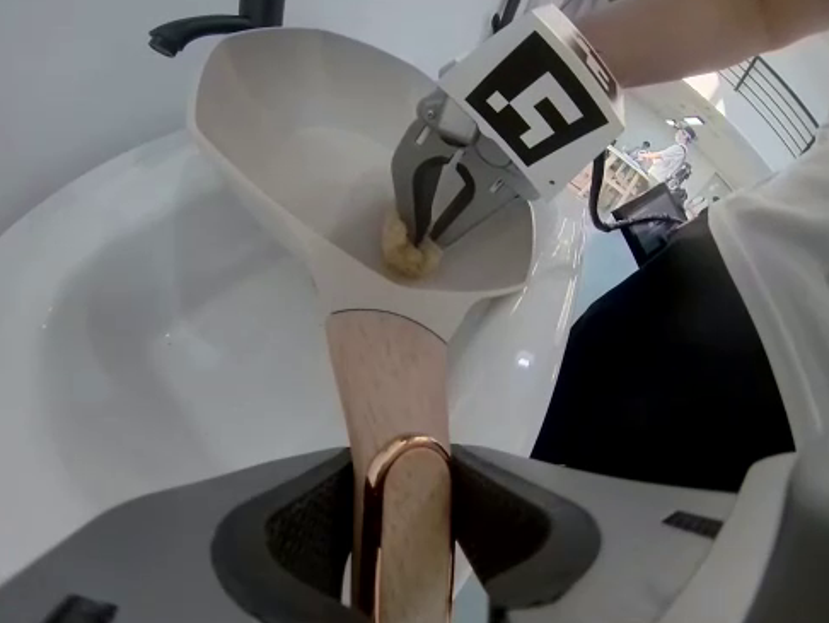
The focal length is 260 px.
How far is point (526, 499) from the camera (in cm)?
5.3
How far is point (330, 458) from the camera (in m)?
0.078
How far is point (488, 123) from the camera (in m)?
0.112
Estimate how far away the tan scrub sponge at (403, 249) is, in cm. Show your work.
Actual size ≈ 5.8 cm
Endpoints: (382, 232), (432, 272)
Apparent size = √((432 - 382)² + (272 - 232)²) = 64 px
Depth = focal length · actual size / apparent size = 260 · 5.8 / 64 = 23.6 cm
